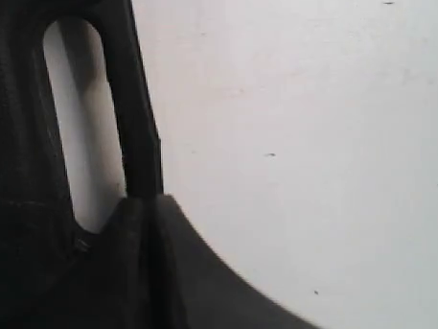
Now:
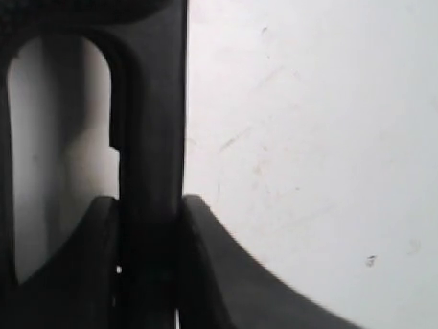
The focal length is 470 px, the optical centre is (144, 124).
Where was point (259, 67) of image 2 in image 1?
out of view
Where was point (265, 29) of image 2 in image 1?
out of view
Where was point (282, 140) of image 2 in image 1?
out of view
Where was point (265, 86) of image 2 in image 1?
out of view
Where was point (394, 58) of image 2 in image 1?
out of view
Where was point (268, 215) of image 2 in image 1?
out of view
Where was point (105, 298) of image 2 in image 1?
on the gripper
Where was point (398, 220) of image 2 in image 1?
out of view
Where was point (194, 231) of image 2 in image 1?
on the gripper
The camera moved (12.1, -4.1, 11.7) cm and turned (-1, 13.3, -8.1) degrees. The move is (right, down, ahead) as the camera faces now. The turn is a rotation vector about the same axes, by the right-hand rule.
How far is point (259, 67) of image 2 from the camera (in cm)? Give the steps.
Same point in image 1: out of view, so can't triangulate
Estimated depth ≈ 14.4 cm
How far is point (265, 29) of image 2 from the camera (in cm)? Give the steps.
Same point in image 1: out of view, so can't triangulate
Estimated depth ≈ 14.2 cm
